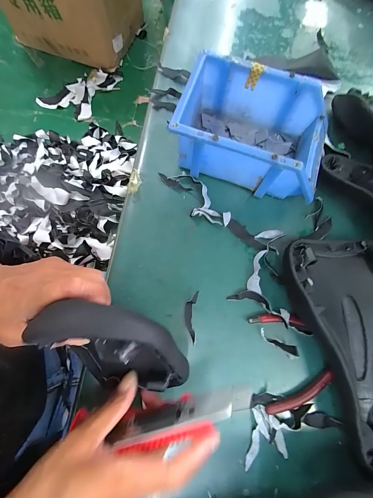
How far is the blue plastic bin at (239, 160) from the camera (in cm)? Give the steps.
Endpoints: (173, 114), (322, 154)
Actual size ≈ 18.9 cm
Size in the image = √((322 − 173)² + (154 − 114)²) = 154 px
Focal length ≈ 230 px
Distance from the camera = focal length × actual size / size in the image = 230 × 18.9 / 154 = 28.2 cm
